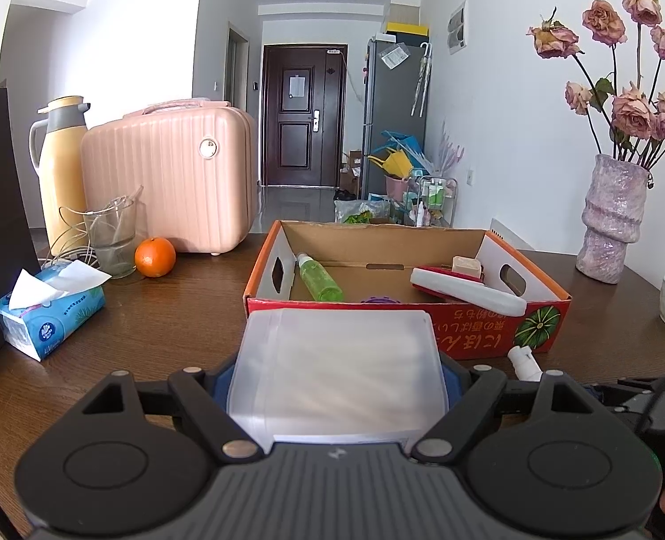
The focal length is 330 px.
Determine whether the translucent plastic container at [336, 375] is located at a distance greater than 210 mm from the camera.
No.
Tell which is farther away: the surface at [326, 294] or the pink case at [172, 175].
pink case at [172, 175]
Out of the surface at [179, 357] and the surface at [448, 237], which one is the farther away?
surface at [448, 237]
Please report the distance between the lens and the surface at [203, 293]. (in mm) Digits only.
410
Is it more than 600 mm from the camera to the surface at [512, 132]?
Yes.
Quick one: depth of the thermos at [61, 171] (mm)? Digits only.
439
